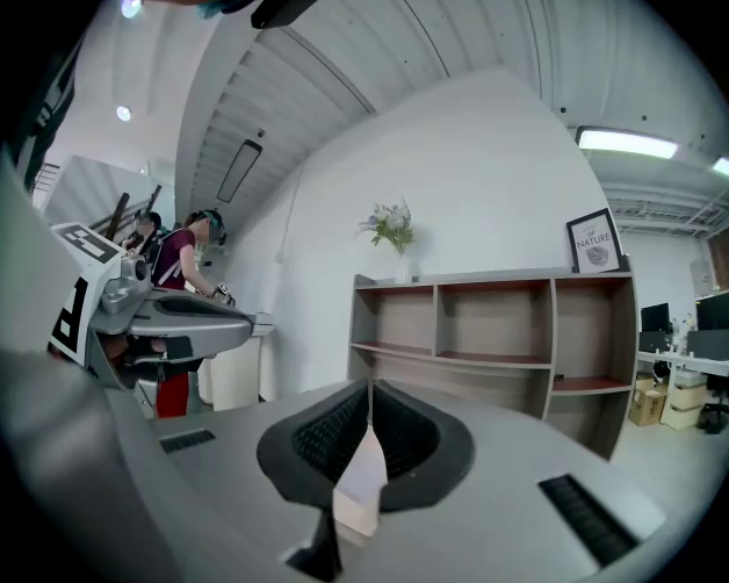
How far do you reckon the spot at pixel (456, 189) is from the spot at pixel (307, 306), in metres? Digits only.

1.005

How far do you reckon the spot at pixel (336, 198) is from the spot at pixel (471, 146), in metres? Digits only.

0.896

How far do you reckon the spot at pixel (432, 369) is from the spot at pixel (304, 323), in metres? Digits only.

0.771

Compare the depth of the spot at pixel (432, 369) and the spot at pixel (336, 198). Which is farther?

spot at pixel (336, 198)

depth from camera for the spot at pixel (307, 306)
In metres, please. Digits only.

1.042

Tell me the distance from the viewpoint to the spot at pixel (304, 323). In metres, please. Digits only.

1.018

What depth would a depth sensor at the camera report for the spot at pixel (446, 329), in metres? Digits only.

0.528

